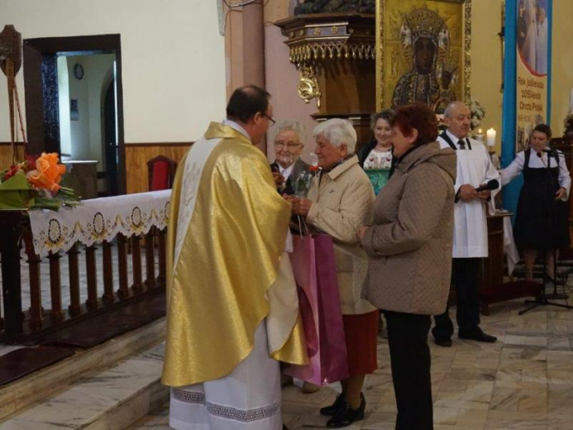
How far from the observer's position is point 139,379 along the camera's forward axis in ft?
13.8

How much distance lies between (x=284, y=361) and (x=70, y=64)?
34.6 feet

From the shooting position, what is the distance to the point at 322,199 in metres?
3.67

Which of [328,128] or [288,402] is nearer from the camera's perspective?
[328,128]

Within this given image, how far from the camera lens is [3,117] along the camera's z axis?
9981mm

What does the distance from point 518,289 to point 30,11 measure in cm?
685

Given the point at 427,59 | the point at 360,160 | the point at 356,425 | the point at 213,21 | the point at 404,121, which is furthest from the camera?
the point at 213,21

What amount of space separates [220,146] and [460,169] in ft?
9.01

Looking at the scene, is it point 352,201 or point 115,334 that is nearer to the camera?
point 352,201

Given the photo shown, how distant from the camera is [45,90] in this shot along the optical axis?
9855mm

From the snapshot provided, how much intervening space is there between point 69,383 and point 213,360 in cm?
112

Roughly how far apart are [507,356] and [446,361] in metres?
0.43

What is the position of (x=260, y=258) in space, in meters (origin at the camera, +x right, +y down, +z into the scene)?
(-0.11, 0.18, 3.28)

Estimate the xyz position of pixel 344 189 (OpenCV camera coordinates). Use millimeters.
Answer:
(265, -116, 3602)

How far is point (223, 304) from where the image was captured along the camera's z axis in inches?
129

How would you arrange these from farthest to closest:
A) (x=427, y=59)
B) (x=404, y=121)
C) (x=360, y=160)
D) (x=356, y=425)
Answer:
(x=427, y=59)
(x=360, y=160)
(x=356, y=425)
(x=404, y=121)

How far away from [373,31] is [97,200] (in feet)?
11.9

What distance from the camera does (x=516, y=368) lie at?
4771 mm

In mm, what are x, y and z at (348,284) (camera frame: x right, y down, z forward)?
(289, 325, 3660)

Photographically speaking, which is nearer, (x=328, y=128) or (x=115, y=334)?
(x=328, y=128)

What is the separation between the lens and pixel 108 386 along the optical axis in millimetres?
4043

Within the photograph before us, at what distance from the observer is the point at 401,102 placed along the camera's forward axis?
23.0ft

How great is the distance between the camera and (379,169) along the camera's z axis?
5436 mm
